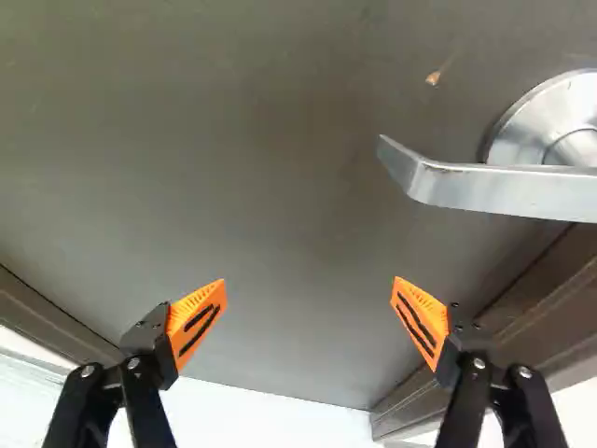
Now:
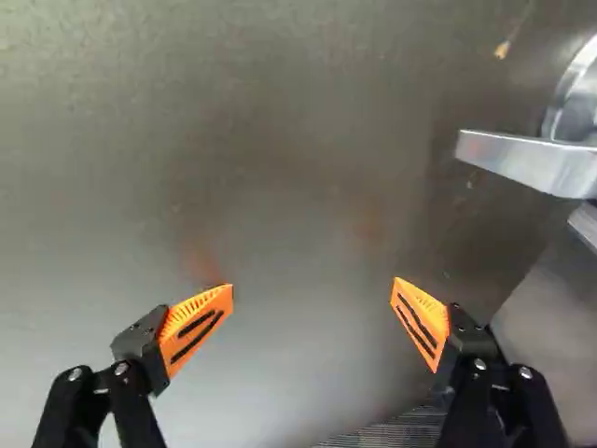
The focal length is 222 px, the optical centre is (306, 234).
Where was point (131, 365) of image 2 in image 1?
on the gripper
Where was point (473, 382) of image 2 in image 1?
on the gripper
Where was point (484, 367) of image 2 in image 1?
on the gripper
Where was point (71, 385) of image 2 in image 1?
on the gripper
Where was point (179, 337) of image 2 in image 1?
on the gripper
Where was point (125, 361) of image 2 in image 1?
on the gripper
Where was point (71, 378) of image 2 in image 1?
on the gripper
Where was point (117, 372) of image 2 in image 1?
on the gripper
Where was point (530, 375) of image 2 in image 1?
on the gripper
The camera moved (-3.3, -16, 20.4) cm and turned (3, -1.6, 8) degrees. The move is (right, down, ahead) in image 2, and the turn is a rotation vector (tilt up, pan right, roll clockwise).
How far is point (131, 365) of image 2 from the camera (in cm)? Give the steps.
In image 1: it moves with the camera, so can't triangulate
Estimated depth ≈ 9.8 cm
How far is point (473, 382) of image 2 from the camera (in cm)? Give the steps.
In image 1: it moves with the camera, so can't triangulate
Estimated depth ≈ 9.4 cm
